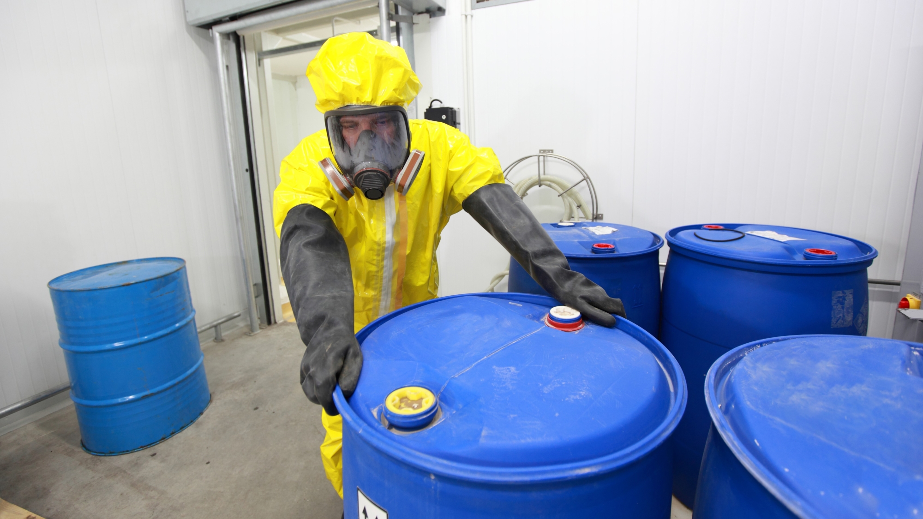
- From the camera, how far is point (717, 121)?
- 2.12 m.
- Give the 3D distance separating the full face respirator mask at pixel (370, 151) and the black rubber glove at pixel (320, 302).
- 0.40 m.
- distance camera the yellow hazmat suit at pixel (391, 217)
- 1.45 m.
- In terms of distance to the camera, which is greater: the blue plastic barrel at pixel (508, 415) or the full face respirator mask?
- The full face respirator mask.
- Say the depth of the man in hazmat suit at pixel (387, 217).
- 1.45 m.
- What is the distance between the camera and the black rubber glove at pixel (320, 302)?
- 1.15 m.
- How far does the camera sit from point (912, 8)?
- 1.81 m.
